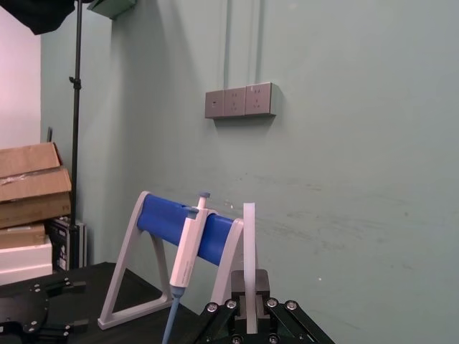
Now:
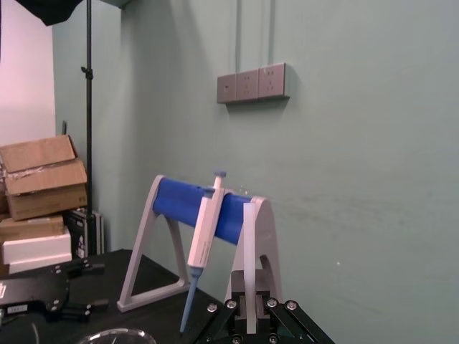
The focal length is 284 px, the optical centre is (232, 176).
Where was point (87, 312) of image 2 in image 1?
[65, 333]
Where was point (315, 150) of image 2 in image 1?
[299, 168]
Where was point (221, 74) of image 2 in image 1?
[210, 90]
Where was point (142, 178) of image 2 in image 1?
[128, 189]
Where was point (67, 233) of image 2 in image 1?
[48, 242]
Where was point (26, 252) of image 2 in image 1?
[4, 263]
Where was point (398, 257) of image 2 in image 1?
[377, 275]
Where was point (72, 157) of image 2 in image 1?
[57, 165]
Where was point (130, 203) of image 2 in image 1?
[115, 214]
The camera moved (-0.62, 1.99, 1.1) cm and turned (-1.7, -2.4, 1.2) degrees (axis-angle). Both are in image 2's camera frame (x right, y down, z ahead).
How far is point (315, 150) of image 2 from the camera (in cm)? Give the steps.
Match in image 1: (299, 168)
Lens distortion: small
Without the rotation = (299, 168) rotated by (1.7, 2.4, -1.2) degrees = (312, 158)
Parallax in y = 158 − 150 = 8 px, too small to triangulate
Estimated depth ≈ 74.4 cm
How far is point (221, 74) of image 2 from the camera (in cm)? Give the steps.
Match in image 1: (210, 90)
Lens distortion: small
Without the rotation = (210, 90) rotated by (1.7, 2.4, -1.2) degrees = (220, 81)
Parallax in y = 81 − 74 = 7 px, too small to triangulate
Estimated depth ≈ 96.2 cm
